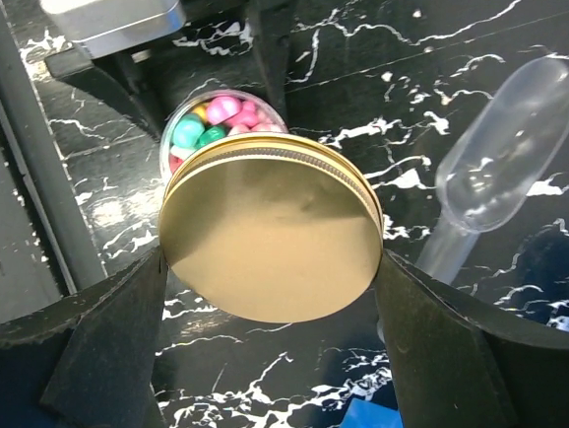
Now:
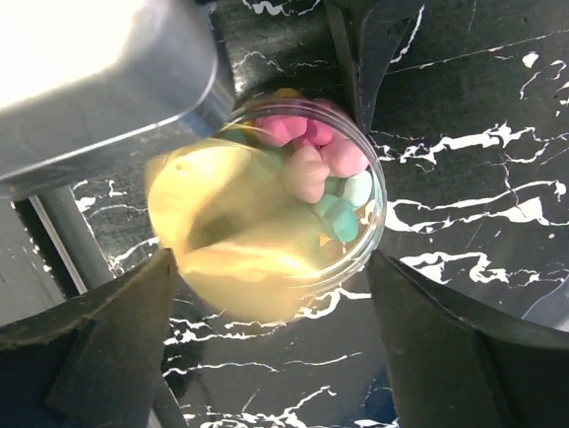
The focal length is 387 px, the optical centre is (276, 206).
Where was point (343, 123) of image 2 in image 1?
[265, 107]
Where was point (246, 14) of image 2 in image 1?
[205, 55]
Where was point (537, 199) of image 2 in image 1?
[413, 170]
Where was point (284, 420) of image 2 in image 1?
[251, 396]
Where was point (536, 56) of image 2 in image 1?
[390, 74]
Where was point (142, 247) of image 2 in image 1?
[127, 232]
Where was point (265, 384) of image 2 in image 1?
[231, 357]
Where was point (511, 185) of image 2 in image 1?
[394, 161]
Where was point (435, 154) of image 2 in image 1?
[339, 141]
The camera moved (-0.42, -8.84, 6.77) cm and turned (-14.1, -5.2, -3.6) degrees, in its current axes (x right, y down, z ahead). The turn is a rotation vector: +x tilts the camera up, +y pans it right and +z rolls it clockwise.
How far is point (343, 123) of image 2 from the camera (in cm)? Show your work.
In image 1: (265, 107)
Lens distortion: small
Without the rotation = (265, 107) rotated by (14.1, 5.2, 3.6) degrees = (311, -3)
Disparity in y = -3 − 123 = -126 px
Pixels from centre = -3 − 206 = -209 px
Depth = (focal length × move down − pixels from centre × move ahead) / disparity = (387 × (-8.84) − (-209) × 6.77) / (-126) = (-3421.08 − (-1414.93)) / (-126) = -2006.15 / (-126) = 15.9 cm
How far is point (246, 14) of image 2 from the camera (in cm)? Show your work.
In image 1: (205, 55)
Lens distortion: small
Without the rotation = (205, 55) rotated by (14.1, 5.2, 3.6) degrees = (248, -70)
Disparity in y = -70 − 14 = -84 px
Pixels from centre = -70 − 206 = -276 px
Depth = (focal length × move down − pixels from centre × move ahead) / disparity = (387 × (-8.84) − (-276) × 6.77) / (-84) = (-3421.08 − (-1868.52)) / (-84) = -1552.56 / (-84) = 18.5 cm
